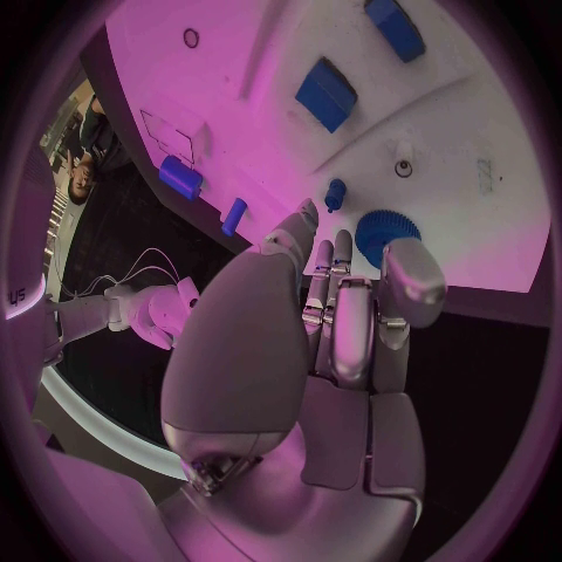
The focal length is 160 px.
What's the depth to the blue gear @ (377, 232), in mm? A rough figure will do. 113 mm
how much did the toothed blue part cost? Can't tell from a photo.
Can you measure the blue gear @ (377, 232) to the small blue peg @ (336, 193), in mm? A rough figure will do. 42 mm
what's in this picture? A wrist-camera view of a grey robot hand reaching over a light work surface with several blue parts on it, with a person visible off to the left.
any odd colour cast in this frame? Yes, there's a strong pink-purple tint, mostly over the left side of the work surface and the robot.
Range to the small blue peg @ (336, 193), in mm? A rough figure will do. 104 mm
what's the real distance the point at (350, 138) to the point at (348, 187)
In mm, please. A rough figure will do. 41 mm
